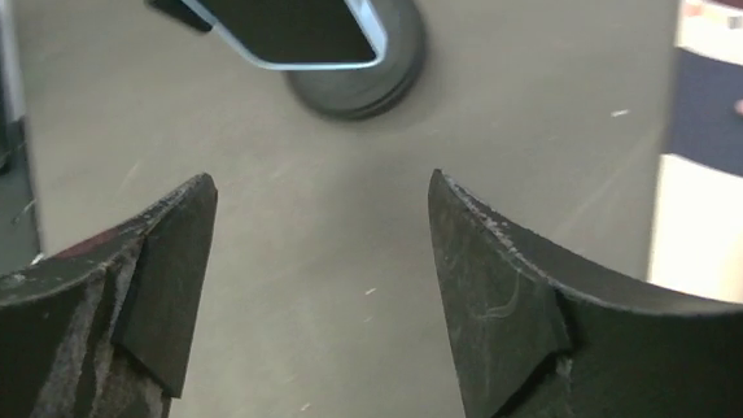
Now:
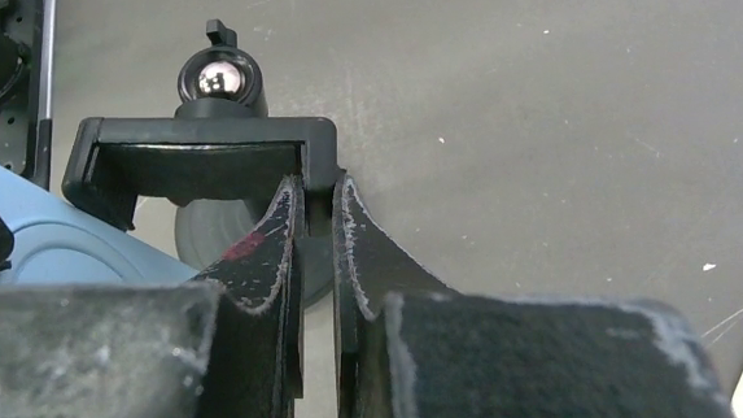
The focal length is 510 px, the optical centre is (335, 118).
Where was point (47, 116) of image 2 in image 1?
[19, 116]
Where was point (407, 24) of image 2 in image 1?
out of view
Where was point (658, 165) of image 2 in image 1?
[569, 51]
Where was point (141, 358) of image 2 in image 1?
on the gripper
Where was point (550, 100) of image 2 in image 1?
[477, 22]
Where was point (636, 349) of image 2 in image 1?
on the gripper
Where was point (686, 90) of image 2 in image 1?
out of view
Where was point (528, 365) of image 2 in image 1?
on the gripper
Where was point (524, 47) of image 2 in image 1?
out of view
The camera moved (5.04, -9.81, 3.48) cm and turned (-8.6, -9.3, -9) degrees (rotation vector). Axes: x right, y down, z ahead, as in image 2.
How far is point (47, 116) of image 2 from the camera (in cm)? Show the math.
In image 1: (19, 116)
Lens distortion: small
Corrected for the turn = (19, 116) rotated by (8.6, 9.3, 9) degrees = (129, 2)
Parallax in y = 2 − 116 = -114 px
Pixels from centre = 2 − 118 = -116 px
Depth = (focal length × move down − pixels from centre × move ahead) / parallax = (510 × (-9.81) − (-116) × 3.48) / (-114) = (-5003.1 − (-403.68)) / (-114) = -4599.42 / (-114) = 40.3 cm
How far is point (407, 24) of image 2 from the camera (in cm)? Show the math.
In image 1: out of view, so can't triangulate
Depth by eye ≈ 37.1 cm
